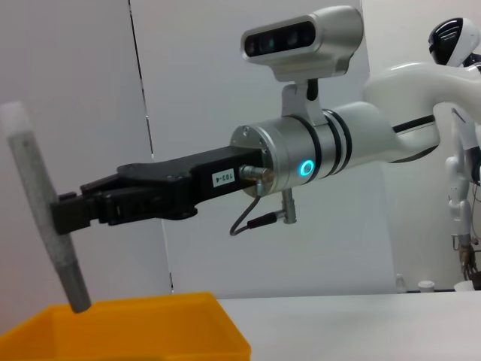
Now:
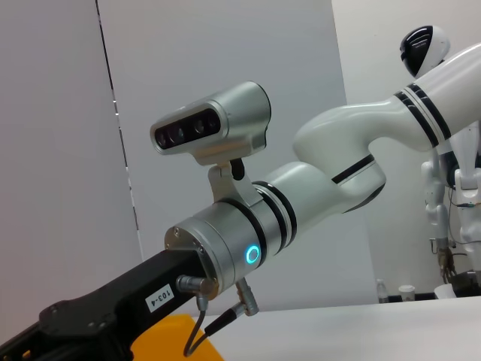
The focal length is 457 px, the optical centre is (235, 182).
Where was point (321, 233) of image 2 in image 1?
[342, 222]
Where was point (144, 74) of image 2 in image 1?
[172, 61]
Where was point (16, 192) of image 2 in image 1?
[50, 172]
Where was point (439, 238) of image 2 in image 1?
[461, 234]
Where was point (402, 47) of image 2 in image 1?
[431, 40]
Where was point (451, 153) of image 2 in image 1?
[477, 148]
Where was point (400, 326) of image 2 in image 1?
[419, 315]
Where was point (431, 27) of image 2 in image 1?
[461, 19]
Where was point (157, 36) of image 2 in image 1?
[186, 24]
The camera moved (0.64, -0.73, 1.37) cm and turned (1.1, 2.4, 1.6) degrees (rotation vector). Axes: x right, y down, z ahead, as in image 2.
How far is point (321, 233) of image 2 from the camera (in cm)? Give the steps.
Match in image 1: (342, 222)
Lens distortion: small
Without the rotation = (342, 222) rotated by (-1.1, -2.4, -1.6) degrees = (323, 228)
Disparity in y = 228 - 233 = -5 px, too small to triangulate
Depth by eye ≈ 75.8 cm
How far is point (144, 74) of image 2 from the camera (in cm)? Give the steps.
Match in image 1: (172, 61)
Lens distortion: small
Without the rotation = (172, 61) rotated by (-1.1, -2.4, -1.6) degrees = (149, 72)
Disparity in x = 149 - 144 = 5 px, too small to triangulate
Depth by eye ≈ 80.4 cm
